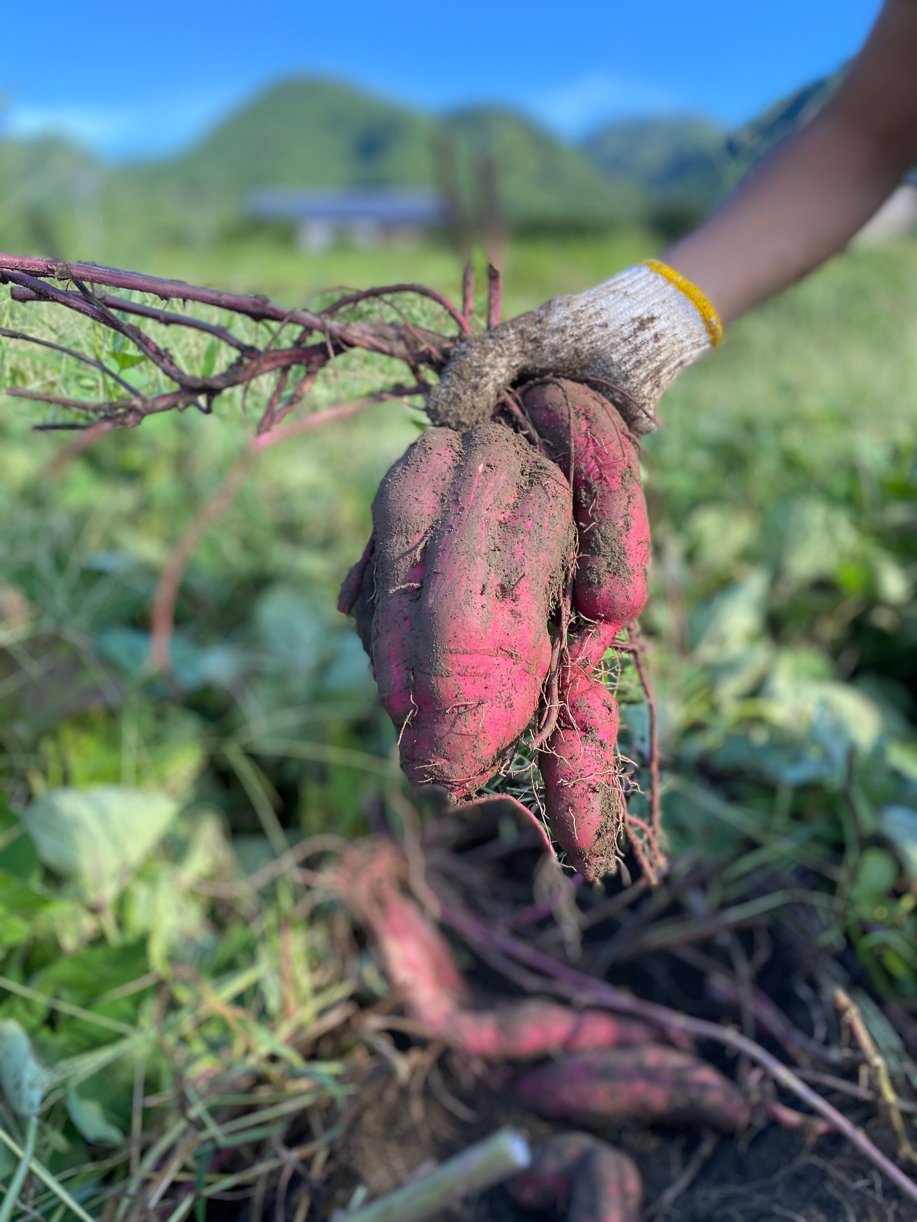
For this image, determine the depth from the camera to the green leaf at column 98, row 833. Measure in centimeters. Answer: The camera is 81 centimeters from the green leaf at column 98, row 833.
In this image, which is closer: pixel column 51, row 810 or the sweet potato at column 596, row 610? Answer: The sweet potato at column 596, row 610 is the nearer one.
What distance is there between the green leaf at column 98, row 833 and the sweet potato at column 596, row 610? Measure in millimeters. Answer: 485 millimeters
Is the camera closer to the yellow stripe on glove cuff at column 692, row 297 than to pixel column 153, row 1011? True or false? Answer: True.
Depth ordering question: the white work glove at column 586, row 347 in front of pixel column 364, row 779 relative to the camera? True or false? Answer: True.
